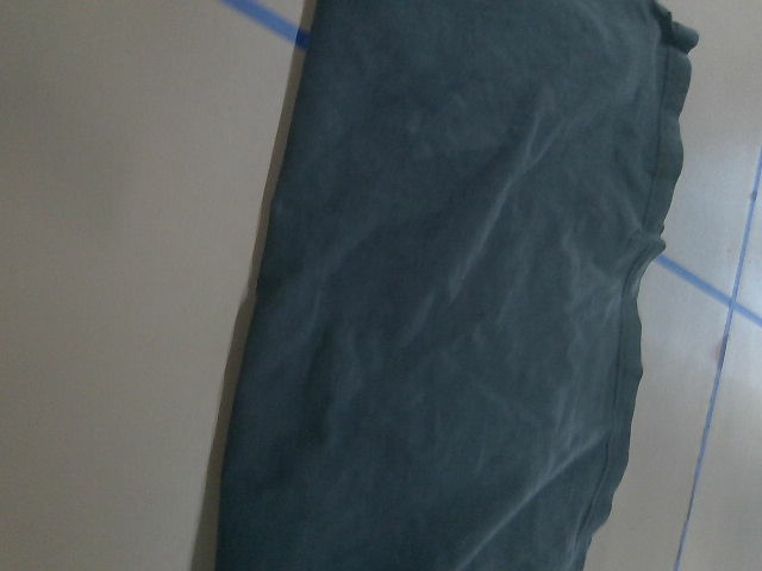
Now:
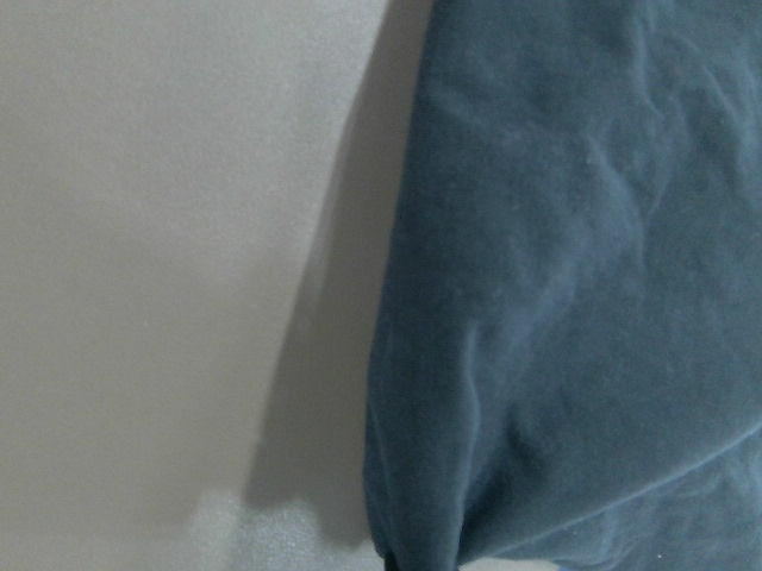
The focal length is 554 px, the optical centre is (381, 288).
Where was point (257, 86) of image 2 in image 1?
[155, 525]
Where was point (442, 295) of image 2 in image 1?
out of view
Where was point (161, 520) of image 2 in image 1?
out of view
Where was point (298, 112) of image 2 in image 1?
[175, 527]
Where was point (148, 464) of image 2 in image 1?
out of view
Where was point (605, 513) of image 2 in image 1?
out of view
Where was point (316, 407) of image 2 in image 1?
out of view
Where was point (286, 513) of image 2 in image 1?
out of view
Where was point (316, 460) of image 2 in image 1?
out of view
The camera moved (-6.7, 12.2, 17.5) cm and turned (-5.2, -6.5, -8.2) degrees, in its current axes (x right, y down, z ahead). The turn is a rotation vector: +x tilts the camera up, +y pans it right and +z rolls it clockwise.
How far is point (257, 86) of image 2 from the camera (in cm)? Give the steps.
Match in image 1: (155, 525)
Lens distortion: small
With the camera's turn undone = (155, 525) rotated by (5.2, 6.5, 8.2) degrees = (205, 432)
Disparity in y = 432 - 86 = 346 px
Pixels from centre = 432 - 288 = 144 px
Depth = (focal length * move down - pixels from centre * move ahead) / disparity = (554 * 12.2 - 144 * 17.5) / 346 = (6758.8 - 2520) / 346 = 4238.8 / 346 = 12.3 cm
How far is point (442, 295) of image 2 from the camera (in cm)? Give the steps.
Match in image 1: out of view, so can't triangulate
Depth ~ 13.9 cm
